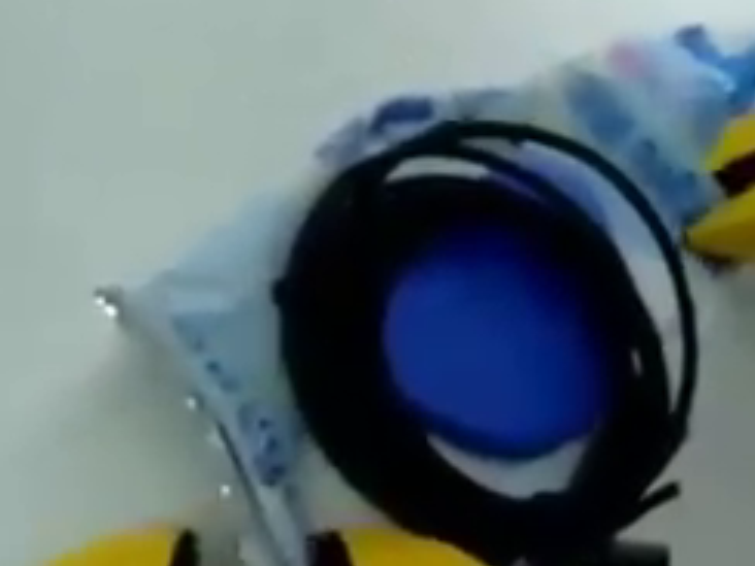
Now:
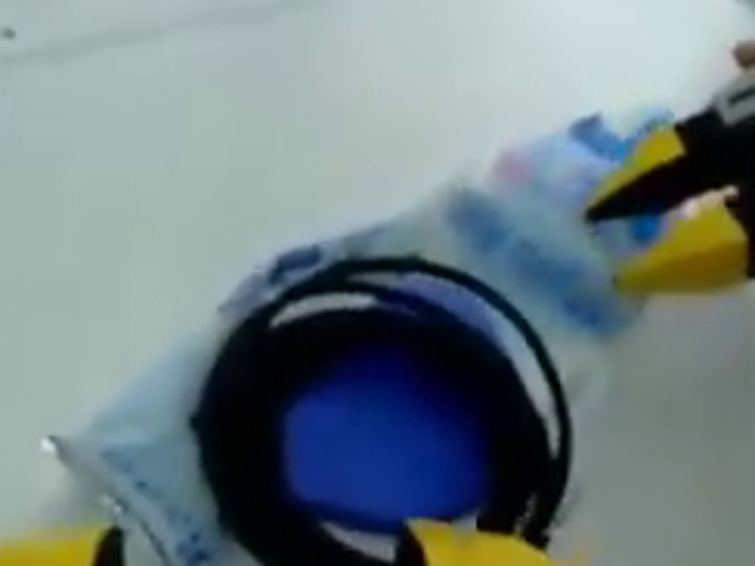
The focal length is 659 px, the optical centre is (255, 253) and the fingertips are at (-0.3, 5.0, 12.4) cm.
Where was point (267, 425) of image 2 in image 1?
[369, 305]
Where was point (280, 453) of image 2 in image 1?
[381, 341]
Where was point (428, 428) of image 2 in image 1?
[543, 325]
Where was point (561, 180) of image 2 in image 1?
[675, 83]
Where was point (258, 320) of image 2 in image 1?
[363, 175]
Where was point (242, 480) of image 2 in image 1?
[331, 372]
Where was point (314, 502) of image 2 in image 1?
[414, 407]
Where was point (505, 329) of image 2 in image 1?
[632, 224]
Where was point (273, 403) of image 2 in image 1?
[376, 278]
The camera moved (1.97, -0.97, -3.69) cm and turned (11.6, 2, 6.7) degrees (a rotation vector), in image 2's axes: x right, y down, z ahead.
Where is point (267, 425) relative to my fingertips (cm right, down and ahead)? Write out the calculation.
Match in image 1: (369, 305)
Lens distortion: small
Corrected for the turn = (369, 305) rotated by (-11.6, -2, -6.7) degrees = (362, 429)
Shift in x = 362 − 267 = 95 px
Pixels from centre = 362 − 255 = 107 px
Depth = (focal length × move right − pixels from centre × move ahead) ÷ shift = (659 × 1.97 − 107 × (-3.69)) ÷ 95 = (1298.23 − (-394.83)) ÷ 95 = 1693.06 ÷ 95 = 17.8 cm
Right of the camera = (x − centre x) × depth ÷ focal length = (267 − 255) × 17.8 ÷ 659 = 0.3 cm
Down from the camera = (y − centre y) × depth ÷ focal length = (425 − 253) × 17.8 ÷ 659 = 4.6 cm
Offset = (right, down, depth) − fingertips = (0.3, 4.6, 17.8) − (-0.3, 5.0, 12.4) = (0.6, -0.4, 5.4) cm
Is that point where the fingertips would close? no
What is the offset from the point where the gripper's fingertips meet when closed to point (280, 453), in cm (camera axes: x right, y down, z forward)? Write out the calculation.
Match in image 1: (381, 341)
Lens distortion: small
Corrected for the turn = (381, 341) rotated by (-11.6, -2, -6.7) degrees = (380, 466)
Shift in x = 380 − 280 = 100 px
Pixels from centre = 380 − 255 = 125 px
Depth = (focal length × move right − pixels from centre × move ahead) ÷ shift = (659 × 1.97 − 125 × (-3.69)) ÷ 100 = (1298.23 − (-461.25)) ÷ 100 = 1759.48 ÷ 100 = 17.6 cm
Right of the camera ≈ 0.7 cm
Down from the camera ≈ 5.5 cm
Offset = (right, down, depth) − fingertips = (0.7, 5.5, 17.6) − (-0.3, 5.0, 12.4) = (1.0, 0.5, 5.2) cm
Is that point where the fingertips would close? no
